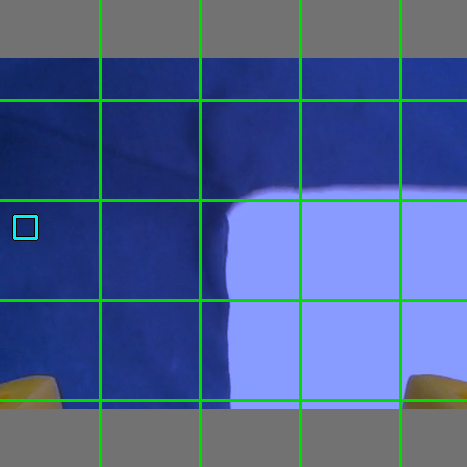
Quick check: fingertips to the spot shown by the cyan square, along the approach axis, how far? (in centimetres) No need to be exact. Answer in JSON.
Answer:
{"value_cm": 8}
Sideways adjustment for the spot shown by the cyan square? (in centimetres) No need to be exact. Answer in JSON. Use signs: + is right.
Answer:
{"right_cm": -7}
